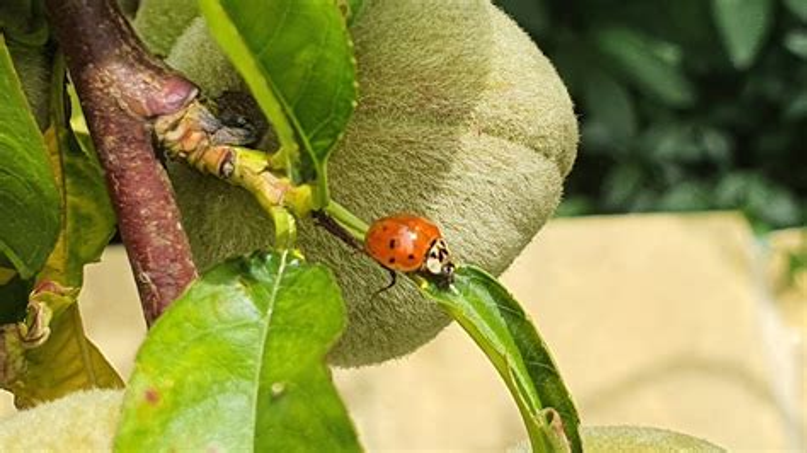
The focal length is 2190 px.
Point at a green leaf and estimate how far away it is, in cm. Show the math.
Pixel: (75, 198)
Edges: (60, 63), (80, 285)
Apparent span = √((80 - 60)² + (285 - 63)²) = 223 px
Physical span ≈ 1.6 cm
Distance = focal length × physical span / apparent span = 2190 × 1.6 / 223 = 15.7 cm
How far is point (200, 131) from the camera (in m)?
0.140
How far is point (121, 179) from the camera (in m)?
0.135
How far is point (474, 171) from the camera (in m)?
0.155
